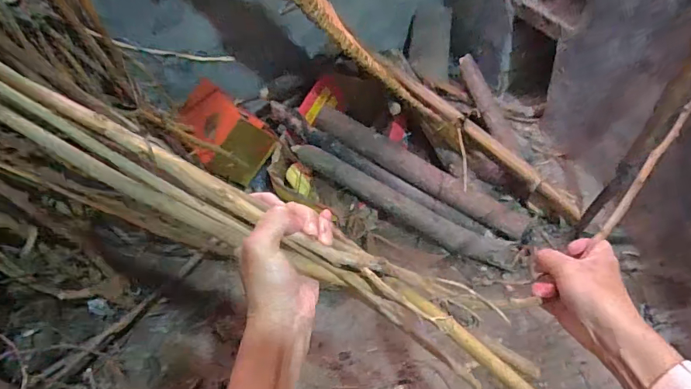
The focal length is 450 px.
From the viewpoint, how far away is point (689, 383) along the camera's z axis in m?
0.307

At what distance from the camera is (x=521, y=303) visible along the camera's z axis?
414 mm

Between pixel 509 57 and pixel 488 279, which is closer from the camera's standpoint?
pixel 488 279

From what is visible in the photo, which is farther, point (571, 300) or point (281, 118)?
point (281, 118)

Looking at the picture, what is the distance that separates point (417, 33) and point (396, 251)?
708 millimetres

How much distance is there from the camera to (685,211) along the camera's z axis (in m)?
0.867

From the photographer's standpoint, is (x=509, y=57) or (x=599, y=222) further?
(x=509, y=57)

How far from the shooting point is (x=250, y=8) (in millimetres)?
1302

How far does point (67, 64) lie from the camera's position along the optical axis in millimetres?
805

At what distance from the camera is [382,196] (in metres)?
1.089

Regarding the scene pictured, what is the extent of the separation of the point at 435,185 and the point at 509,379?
30.25 inches

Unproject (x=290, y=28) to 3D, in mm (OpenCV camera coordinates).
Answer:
(-157, -474, 1351)

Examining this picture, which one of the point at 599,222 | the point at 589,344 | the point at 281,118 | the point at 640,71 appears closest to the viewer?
the point at 589,344

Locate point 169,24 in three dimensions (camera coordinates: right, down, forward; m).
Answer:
(-0.457, -0.437, 1.228)

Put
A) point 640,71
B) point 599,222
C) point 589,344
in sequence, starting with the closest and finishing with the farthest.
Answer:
point 589,344
point 640,71
point 599,222

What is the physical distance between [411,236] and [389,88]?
0.364 meters

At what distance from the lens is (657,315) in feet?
2.892

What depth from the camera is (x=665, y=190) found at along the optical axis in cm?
90.3

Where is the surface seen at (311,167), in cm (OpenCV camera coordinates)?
(-8.5, -6.5, 115.9)

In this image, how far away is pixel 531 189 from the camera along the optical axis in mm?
1055

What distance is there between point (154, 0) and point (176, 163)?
3.296 ft

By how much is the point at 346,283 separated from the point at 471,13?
117.4 centimetres

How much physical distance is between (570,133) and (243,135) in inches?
32.17
